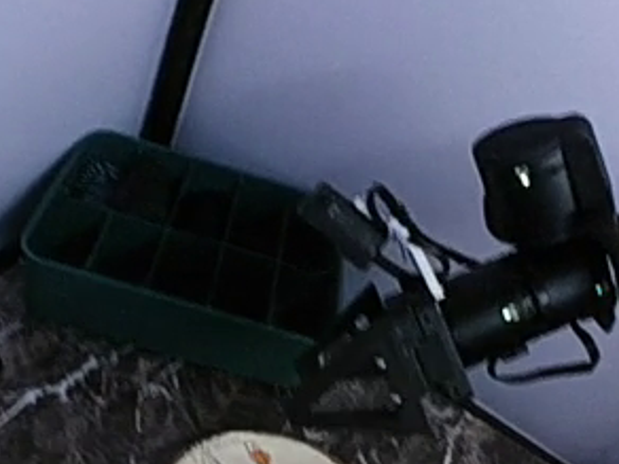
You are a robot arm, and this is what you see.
**Question:** How far into the scene is the spot at pixel (117, 206), counting from the camera, in millimetres?
**Answer:** 731 millimetres.

**Question:** the depth at the spot at pixel (200, 255), in millimetres?
**Answer:** 723 millimetres.

**Question:** What's the z-distance of the spot at pixel (238, 439) from the camera, in millimetres?
**Answer:** 610 millimetres.

**Question:** Say which is more distant from the camera: the spot at pixel (567, 183) or the spot at pixel (249, 149).
**Answer:** The spot at pixel (249, 149).

